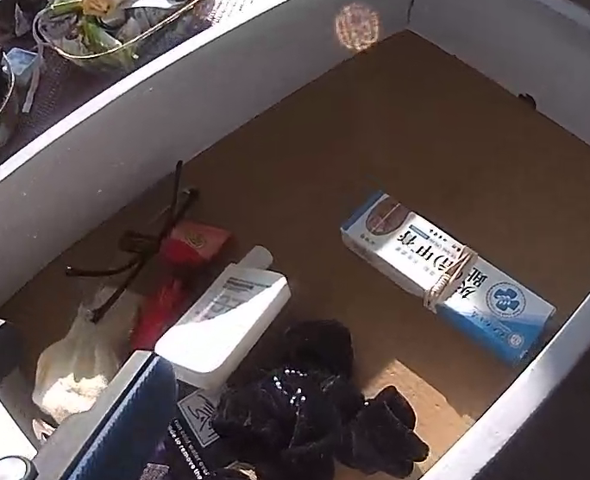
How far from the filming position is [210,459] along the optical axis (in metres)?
0.268

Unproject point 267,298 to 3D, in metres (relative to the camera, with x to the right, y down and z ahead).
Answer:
(-0.016, 0.034, 0.310)

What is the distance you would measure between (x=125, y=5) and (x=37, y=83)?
16.0 cm

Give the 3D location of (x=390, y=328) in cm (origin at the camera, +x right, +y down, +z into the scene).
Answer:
(5.9, 5.6, 32.6)

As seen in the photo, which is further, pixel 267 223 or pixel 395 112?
pixel 395 112

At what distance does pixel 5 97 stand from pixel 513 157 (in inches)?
22.45

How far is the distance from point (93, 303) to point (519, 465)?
282 millimetres

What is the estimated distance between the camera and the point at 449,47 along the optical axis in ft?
1.457

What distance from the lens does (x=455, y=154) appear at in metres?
0.388

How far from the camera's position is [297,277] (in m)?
0.354

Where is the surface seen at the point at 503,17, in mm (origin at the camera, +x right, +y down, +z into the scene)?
(161, -177, 372)

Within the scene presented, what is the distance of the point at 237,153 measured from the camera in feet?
1.367

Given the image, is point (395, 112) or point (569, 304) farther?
point (395, 112)

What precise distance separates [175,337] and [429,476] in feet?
0.550

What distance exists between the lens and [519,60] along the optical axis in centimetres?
38.5

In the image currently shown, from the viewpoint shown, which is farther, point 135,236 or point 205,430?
point 135,236

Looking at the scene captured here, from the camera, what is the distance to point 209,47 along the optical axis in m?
0.354

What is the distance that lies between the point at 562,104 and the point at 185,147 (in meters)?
0.302

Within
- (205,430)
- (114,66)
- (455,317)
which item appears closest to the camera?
(205,430)

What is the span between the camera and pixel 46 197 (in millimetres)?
346

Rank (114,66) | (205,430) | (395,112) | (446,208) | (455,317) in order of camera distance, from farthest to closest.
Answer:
(114,66) > (395,112) > (446,208) > (455,317) > (205,430)

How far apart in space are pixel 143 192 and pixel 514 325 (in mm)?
288

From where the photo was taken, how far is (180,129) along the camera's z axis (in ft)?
1.288
